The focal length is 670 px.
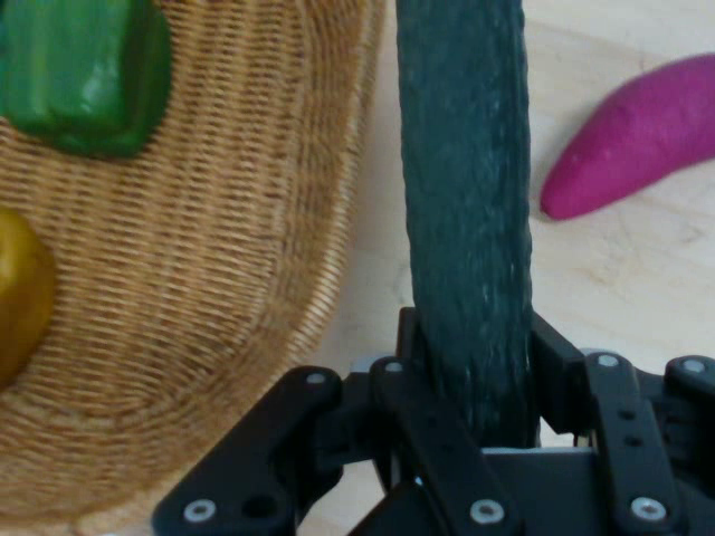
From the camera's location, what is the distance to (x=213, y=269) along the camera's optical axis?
0.332 metres

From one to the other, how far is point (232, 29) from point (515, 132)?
246mm

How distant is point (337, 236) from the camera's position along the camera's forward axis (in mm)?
255

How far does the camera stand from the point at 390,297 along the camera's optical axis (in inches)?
12.82

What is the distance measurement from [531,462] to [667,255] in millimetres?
233

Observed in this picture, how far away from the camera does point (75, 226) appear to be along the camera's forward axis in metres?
0.347

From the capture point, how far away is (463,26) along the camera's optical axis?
5.91 inches

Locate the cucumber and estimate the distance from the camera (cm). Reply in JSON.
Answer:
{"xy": [466, 211], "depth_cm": 15.8}

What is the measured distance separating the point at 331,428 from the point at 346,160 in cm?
14.0

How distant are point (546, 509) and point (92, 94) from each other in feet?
0.873

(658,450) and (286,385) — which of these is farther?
(286,385)

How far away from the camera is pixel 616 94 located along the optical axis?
30.5cm

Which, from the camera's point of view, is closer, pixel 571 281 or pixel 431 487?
pixel 431 487

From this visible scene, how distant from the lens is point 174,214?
13.42 inches

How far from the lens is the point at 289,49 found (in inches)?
13.90

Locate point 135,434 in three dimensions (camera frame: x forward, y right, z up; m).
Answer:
(0.313, -0.102, -0.078)

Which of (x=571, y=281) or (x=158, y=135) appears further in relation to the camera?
(x=158, y=135)

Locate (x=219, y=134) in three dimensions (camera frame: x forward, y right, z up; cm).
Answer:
(34.7, -7.1, 6.8)
